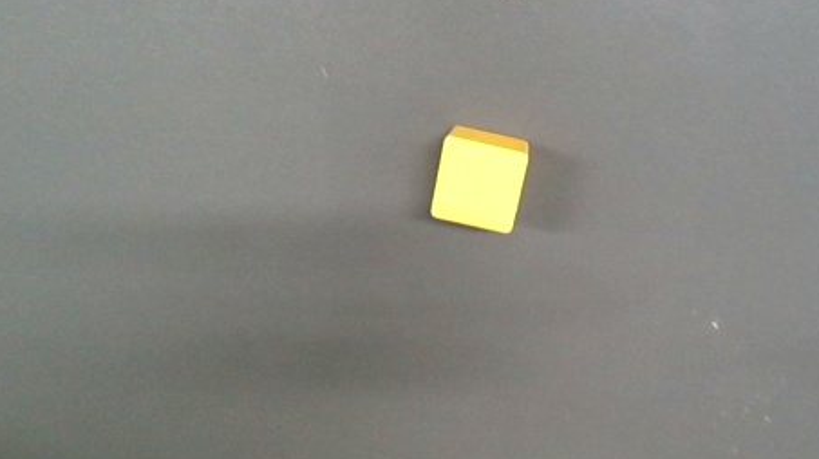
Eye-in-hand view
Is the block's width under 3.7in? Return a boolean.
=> True
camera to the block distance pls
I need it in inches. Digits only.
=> 16.1
